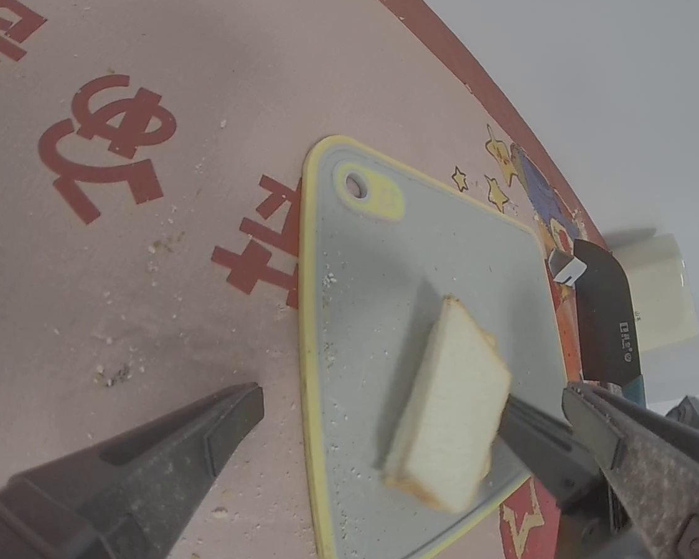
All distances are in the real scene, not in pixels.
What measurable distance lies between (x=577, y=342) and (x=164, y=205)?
1.273 ft

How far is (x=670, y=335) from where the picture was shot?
0.502 m

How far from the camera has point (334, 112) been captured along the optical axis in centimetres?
15.8

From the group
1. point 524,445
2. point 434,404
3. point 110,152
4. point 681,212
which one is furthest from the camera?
point 681,212

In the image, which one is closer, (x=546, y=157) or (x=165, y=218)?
(x=165, y=218)

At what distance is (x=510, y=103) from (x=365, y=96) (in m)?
0.335

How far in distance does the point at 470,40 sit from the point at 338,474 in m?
0.458

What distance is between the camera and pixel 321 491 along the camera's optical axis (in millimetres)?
107

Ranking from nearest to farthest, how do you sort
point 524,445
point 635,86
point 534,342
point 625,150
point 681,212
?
point 524,445, point 534,342, point 635,86, point 625,150, point 681,212

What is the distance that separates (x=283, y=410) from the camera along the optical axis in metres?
0.110

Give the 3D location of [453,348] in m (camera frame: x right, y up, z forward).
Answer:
(0.044, -0.031, 0.136)

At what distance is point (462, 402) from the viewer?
5.14 inches

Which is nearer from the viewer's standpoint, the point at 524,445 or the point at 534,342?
the point at 524,445

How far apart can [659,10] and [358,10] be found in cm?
39.0

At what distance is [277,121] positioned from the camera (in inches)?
5.28

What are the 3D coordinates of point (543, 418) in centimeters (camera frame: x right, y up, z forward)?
(10.2, -7.9, 15.2)

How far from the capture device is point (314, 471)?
10.7 centimetres

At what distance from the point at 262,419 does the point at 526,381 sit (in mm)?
188

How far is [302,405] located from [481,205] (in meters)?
0.192

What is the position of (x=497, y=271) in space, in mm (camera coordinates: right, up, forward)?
(106, 4, 219)

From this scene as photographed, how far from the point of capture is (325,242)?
0.133 meters

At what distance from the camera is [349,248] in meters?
0.140

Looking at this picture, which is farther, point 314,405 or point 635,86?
point 635,86
